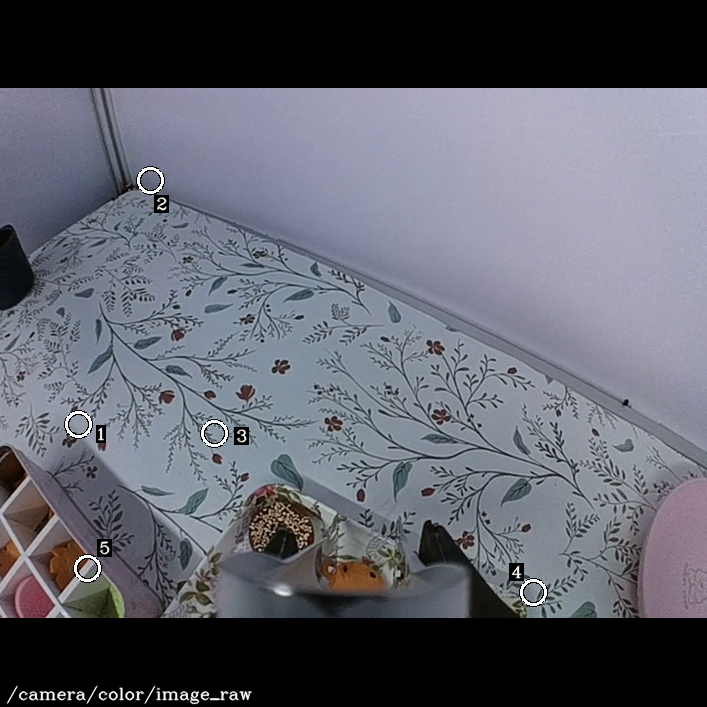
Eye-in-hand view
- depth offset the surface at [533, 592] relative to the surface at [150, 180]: -34.4 cm
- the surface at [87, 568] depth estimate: 16.3 cm
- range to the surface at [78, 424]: 27.7 cm
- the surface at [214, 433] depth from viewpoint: 28.7 cm
